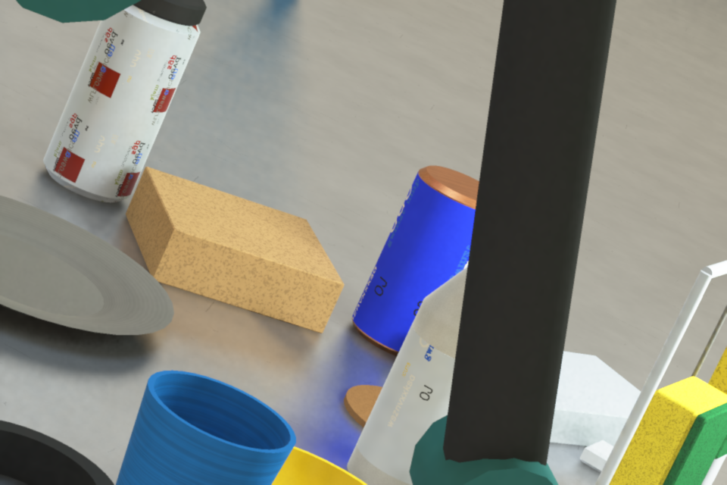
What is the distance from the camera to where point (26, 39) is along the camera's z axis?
2.118 metres

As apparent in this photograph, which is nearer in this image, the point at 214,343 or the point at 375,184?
the point at 214,343

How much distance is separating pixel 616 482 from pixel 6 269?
1.310ft

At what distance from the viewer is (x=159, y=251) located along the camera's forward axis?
1.698 meters

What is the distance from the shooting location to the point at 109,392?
148.3 centimetres

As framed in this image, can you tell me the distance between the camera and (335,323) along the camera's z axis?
1773 mm

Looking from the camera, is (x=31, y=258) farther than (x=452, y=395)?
Yes

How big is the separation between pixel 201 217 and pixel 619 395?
1.049 feet

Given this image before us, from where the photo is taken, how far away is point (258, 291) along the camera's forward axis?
5.627 feet

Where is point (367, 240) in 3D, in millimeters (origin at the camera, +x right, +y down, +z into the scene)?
(3, -1, 1992)

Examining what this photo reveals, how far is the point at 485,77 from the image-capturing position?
275.3 centimetres

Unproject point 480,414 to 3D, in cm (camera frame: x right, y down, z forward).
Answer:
(4.9, 7.1, 107.6)

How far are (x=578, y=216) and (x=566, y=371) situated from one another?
2.477 feet

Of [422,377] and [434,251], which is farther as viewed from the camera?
[434,251]

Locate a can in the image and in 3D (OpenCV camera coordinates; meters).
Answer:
[418,255], at (0.037, 0.008, 1.739)

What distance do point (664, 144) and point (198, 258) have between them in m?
1.217

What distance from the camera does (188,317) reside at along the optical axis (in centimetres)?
165.7

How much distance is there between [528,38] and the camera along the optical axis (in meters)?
1.022
